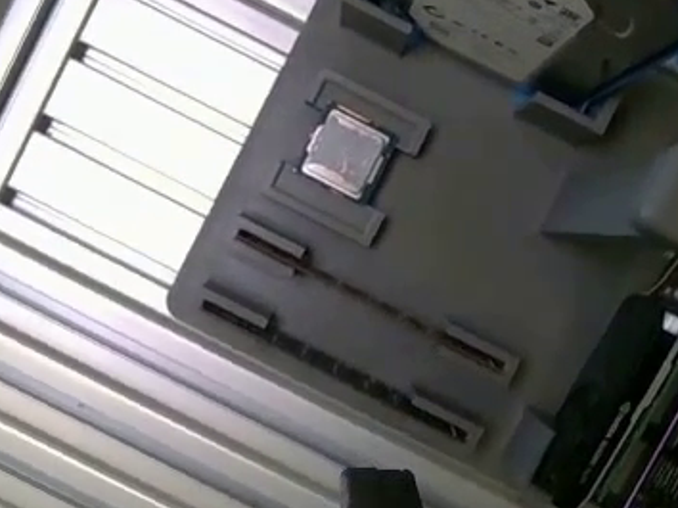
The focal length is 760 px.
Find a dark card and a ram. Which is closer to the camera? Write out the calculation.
Dark card: at (613, 395), depth ≈ 29.7 cm
Ram: at (368, 303), depth ≈ 36.0 cm
Depths: 29.7 < 36.0
Answer: dark card
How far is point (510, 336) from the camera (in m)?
0.36
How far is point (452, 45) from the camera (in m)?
0.34
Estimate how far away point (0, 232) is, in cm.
36.9
